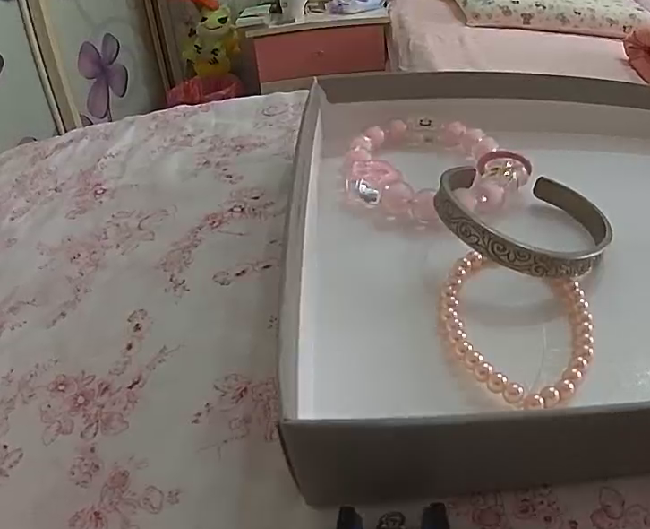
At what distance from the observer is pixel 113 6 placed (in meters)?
1.637

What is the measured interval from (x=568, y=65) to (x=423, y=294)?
134.5cm

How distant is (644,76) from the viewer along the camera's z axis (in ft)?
4.023

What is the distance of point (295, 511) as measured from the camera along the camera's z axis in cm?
12.5

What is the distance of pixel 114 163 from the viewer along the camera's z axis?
0.307 meters

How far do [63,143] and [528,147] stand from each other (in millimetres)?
305

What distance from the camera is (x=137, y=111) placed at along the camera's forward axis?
1867 millimetres

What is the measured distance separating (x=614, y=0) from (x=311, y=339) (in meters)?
1.972

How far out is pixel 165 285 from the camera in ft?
0.671

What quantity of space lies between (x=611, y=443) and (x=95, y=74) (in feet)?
5.747

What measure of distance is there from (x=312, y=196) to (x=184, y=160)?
111 mm

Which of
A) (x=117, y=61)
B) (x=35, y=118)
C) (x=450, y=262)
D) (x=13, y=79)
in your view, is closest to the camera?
(x=450, y=262)

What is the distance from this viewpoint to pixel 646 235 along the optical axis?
19.8 centimetres

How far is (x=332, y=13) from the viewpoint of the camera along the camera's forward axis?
5.795 feet

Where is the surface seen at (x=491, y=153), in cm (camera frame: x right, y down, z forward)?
(6.7, -4.8, 22.1)

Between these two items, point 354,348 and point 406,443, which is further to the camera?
point 354,348

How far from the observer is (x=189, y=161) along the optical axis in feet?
0.949

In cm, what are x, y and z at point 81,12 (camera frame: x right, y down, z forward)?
(-73.1, -78.8, 141.4)

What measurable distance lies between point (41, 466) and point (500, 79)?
262 millimetres

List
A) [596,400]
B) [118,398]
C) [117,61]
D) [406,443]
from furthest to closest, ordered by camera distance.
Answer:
[117,61] → [118,398] → [596,400] → [406,443]

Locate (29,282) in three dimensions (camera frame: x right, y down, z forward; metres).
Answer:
(-0.133, 0.001, 0.223)

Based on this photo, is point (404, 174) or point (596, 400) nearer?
point (596, 400)

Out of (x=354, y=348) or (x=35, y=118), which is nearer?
(x=354, y=348)
